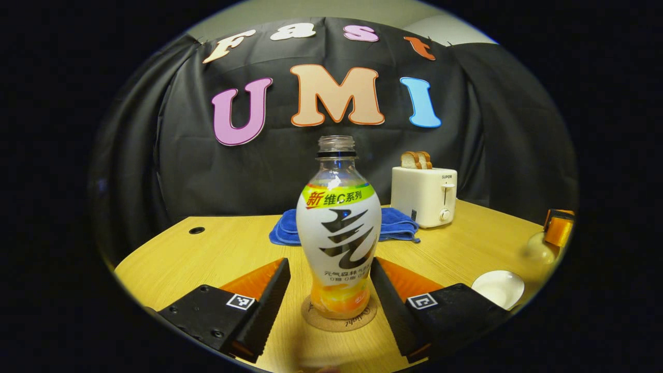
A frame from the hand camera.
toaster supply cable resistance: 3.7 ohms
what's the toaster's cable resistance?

3.7 ohms

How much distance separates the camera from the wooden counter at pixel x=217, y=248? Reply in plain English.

Somewhere near 11.3 in.

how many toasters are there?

There is one toaster.

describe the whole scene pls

A bottle with a white and green label stands on a round coaster on a light wood table, between two black and orange gripper fingers. Behind it are a blue cloth and a white toaster with bread sticking out, and a small white dish sits to the right. A black curtain at the back has colourful letters spelling "Fast UMI".

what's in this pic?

A fisheye view of a gripper's two fingers on either side of an open plastic drink bottle on a light wooden table, with a toaster and colourful letters behind it.

